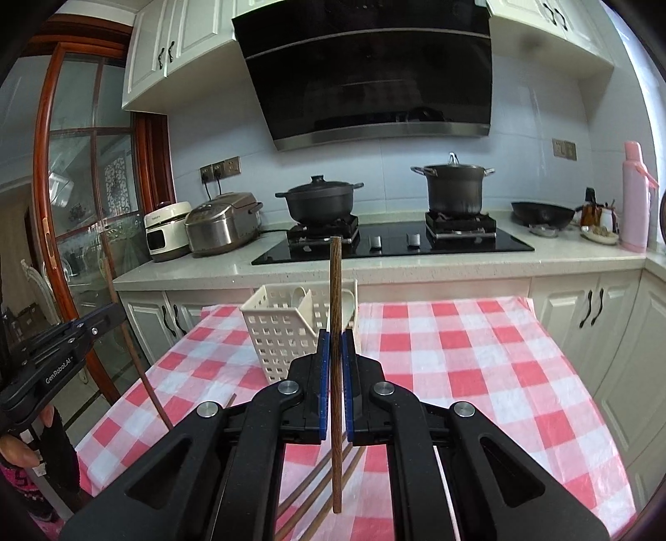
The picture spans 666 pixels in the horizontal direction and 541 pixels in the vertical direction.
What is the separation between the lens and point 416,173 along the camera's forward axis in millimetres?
1018

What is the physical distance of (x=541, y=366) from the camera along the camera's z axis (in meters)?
0.304

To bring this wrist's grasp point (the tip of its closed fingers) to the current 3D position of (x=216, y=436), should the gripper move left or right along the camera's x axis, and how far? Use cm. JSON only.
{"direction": "left", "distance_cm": 3.4}

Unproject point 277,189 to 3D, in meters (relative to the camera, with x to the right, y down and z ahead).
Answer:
(-0.272, -0.407, 1.159)

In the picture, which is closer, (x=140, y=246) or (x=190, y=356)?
(x=190, y=356)

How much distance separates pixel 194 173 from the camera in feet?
3.935

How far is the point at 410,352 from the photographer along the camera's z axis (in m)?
0.420

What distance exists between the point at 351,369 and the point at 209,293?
2.397 ft

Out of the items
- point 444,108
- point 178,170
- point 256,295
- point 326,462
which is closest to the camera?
point 326,462

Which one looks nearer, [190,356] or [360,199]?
[190,356]

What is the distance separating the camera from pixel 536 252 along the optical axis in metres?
0.527

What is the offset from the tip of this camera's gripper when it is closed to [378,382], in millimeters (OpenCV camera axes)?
(13, -1, -51)

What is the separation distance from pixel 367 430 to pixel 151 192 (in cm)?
164.3

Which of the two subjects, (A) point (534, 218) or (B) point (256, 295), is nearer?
(B) point (256, 295)

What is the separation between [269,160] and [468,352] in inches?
44.45

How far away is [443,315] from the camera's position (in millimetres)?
514

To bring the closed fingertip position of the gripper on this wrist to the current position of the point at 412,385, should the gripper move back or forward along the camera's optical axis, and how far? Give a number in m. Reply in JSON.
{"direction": "forward", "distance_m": 0.217}

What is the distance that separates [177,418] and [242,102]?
1.315 m

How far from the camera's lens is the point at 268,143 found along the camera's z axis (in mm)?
1079

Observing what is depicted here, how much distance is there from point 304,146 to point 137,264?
1220 millimetres

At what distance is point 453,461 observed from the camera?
0.169 ft

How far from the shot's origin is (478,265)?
51.6cm

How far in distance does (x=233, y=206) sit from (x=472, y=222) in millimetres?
837

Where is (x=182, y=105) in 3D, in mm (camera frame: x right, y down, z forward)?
(-870, -972, 1043)

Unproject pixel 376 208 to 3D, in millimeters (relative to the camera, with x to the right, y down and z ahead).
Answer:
(186, -299, 1109)

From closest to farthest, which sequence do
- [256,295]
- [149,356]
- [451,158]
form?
[256,295]
[451,158]
[149,356]

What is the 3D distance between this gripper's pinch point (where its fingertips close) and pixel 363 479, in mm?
209
